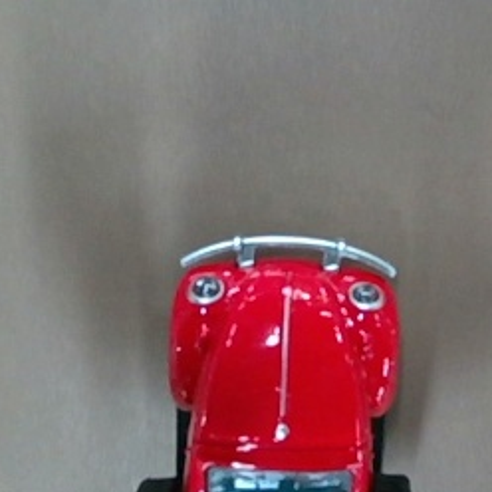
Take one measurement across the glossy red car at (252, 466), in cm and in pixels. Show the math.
Real size ~ 3.3 cm
Opposite edges: (184, 465), (373, 468)
Apparent size = sqrt((373 - 184)**2 + (468 - 465)**2) = 189 px
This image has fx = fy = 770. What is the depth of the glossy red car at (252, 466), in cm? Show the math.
Distance = focal length * real size / apparent size = 770 * 3.3 / 189 = 13.4 cm
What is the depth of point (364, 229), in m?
0.161
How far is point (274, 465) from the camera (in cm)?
13.4
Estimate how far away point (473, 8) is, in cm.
15.4
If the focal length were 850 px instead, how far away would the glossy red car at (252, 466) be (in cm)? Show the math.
Distance = focal length * real size / apparent size = 850 * 3.3 / 189 = 14.8 cm
